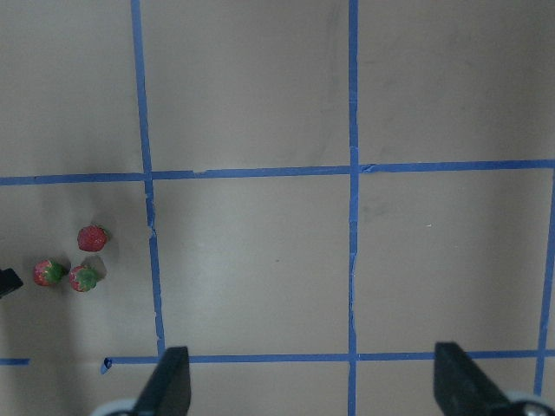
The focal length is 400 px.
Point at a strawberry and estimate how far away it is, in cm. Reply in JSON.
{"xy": [48, 272], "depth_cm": 47.4}
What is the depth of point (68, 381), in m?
0.519
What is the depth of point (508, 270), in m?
0.483
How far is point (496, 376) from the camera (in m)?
0.504
